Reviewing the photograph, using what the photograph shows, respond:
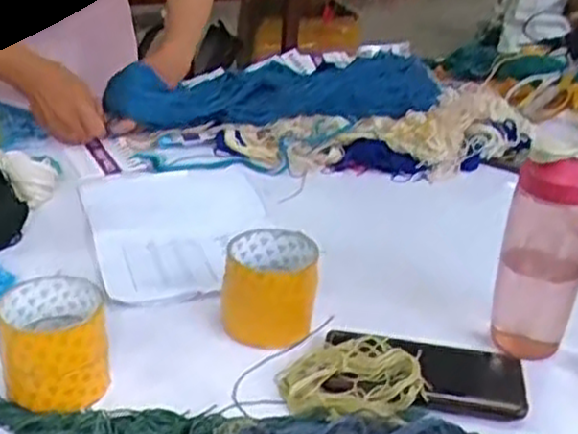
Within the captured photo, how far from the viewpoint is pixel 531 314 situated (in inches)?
26.90

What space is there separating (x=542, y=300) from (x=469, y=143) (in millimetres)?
461

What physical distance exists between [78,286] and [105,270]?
0.137m

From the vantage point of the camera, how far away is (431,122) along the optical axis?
1090 millimetres

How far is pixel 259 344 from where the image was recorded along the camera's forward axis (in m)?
0.691

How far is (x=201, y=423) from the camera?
0.547 metres

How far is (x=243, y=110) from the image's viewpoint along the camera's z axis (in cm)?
113.1

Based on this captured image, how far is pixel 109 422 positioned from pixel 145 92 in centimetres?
64.3

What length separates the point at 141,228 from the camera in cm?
85.2

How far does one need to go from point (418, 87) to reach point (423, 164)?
0.462 ft

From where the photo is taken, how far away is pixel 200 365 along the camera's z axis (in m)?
0.654

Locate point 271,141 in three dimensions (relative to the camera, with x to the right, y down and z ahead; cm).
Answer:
(-2.5, -10.8, 109.5)

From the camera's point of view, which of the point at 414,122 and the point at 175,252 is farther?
the point at 414,122

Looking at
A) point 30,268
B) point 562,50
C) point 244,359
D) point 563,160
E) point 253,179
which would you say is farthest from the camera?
point 562,50

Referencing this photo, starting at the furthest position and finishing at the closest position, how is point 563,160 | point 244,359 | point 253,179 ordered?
1. point 253,179
2. point 244,359
3. point 563,160

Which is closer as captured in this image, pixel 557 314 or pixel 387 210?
pixel 557 314

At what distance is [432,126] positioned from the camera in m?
1.079

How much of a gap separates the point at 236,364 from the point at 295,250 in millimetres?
124

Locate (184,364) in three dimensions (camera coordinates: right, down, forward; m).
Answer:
(-0.089, 0.126, 0.654)

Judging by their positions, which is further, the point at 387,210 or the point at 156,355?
the point at 387,210

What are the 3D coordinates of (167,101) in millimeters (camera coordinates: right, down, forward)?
(-177, -168, 1111)

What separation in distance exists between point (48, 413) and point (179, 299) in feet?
0.613

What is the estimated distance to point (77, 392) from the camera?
0.581 meters
